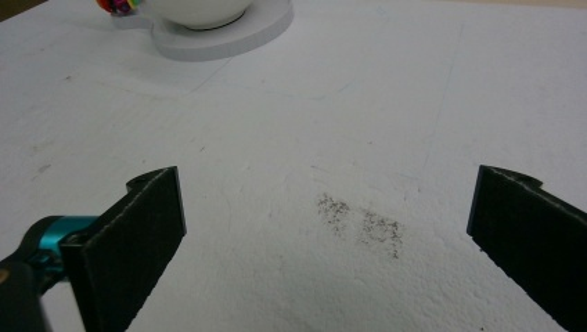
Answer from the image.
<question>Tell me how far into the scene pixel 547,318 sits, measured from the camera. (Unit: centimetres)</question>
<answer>12.6 centimetres</answer>
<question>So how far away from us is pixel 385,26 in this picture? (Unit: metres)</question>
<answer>0.303 metres</answer>
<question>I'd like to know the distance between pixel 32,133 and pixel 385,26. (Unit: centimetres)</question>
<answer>34.5 centimetres</answer>
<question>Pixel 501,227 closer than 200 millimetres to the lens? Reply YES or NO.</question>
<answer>YES</answer>
